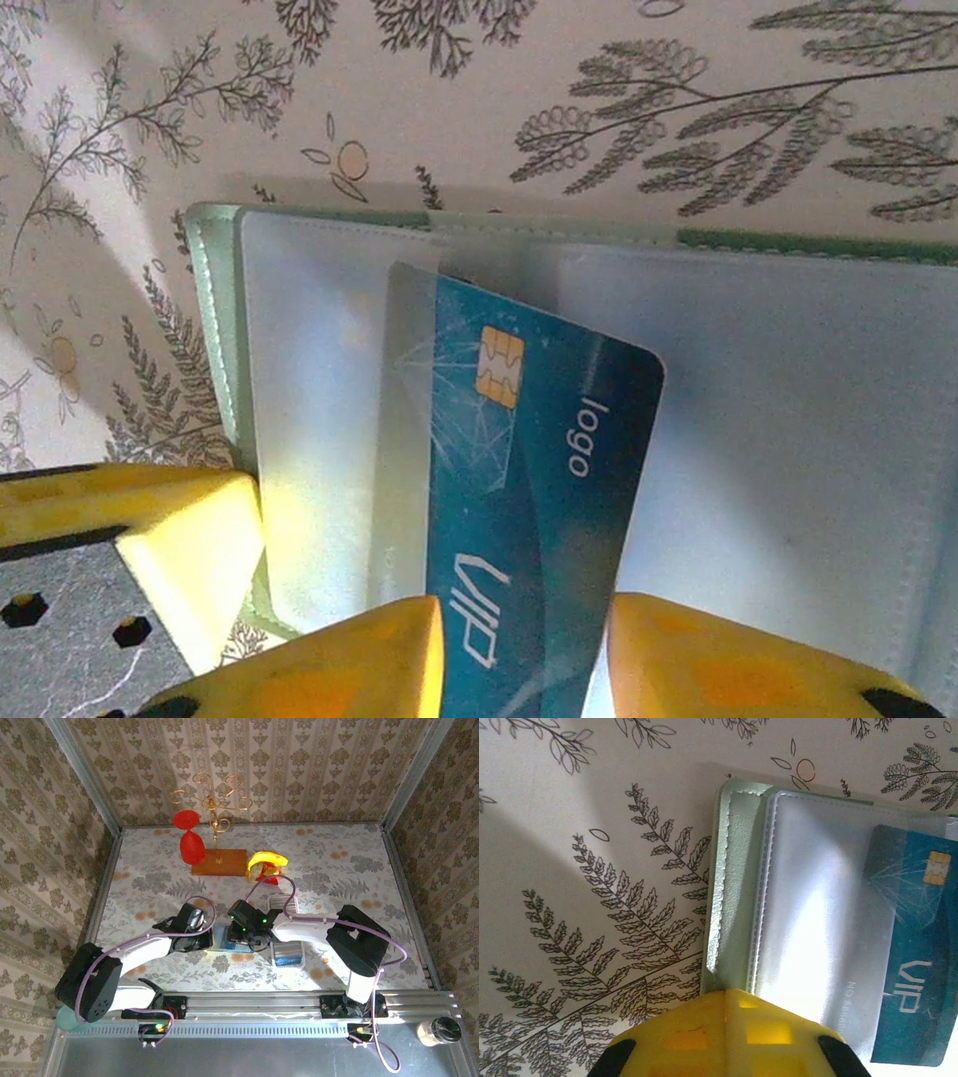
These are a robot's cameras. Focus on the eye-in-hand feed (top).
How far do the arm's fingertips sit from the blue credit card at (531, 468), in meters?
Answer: Estimated at 0.023 m.
